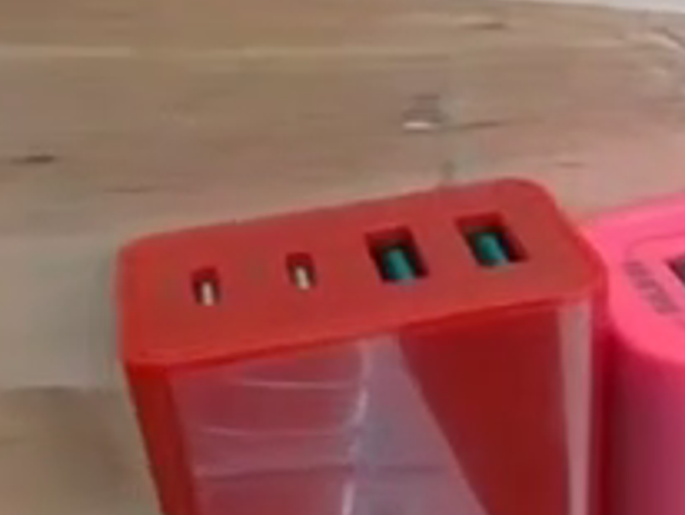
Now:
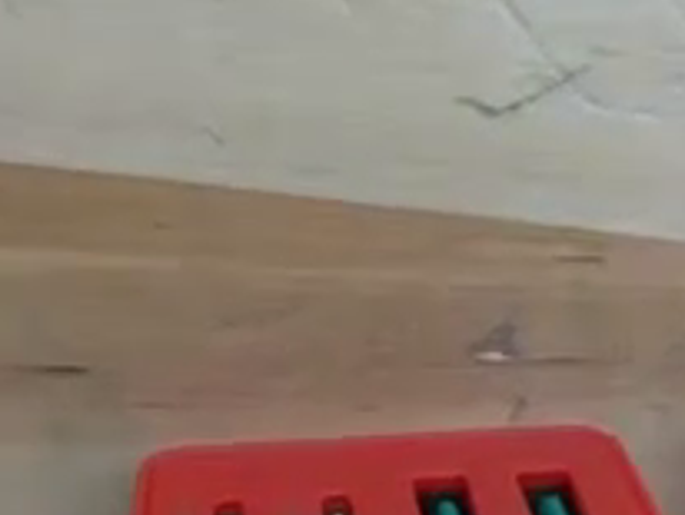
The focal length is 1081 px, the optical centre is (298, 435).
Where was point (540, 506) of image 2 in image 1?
[476, 242]
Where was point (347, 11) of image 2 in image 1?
out of view
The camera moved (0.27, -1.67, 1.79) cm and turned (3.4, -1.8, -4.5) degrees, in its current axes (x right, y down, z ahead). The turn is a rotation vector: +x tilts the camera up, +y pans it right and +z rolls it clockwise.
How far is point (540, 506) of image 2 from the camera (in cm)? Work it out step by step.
In image 1: (476, 242)
Lens distortion: small
With the camera's turn undone = (476, 242) rotated by (-3.4, 1.8, 4.5) degrees = (521, 322)
Shift in y = 322 − 506 = -184 px
Pixels from centre = 322 − 435 = -113 px
Depth = (focal length × move down − pixels from centre × move ahead) ÷ shift = (1081 × (-1.67) − (-113) × 1.79) ÷ (-184) = (-1805.27 − (-202.27)) ÷ (-184) = -1603 ÷ (-184) = 8.7 cm
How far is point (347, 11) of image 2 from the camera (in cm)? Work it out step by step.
In image 1: out of view, so can't triangulate
Depth ≈ 7.5 cm
